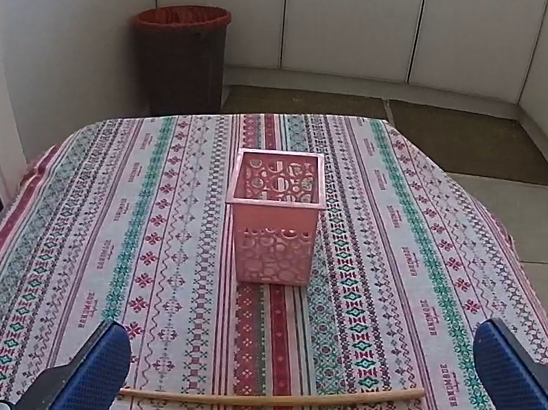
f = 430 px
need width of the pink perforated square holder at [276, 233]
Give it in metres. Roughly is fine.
About 0.07 metres across.
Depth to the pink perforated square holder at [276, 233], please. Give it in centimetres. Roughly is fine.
Somewhere near 34 centimetres.
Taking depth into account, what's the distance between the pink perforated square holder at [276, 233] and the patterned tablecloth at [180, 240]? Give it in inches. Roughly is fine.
roughly 5 inches
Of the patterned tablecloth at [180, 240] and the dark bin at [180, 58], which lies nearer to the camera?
That's the patterned tablecloth.
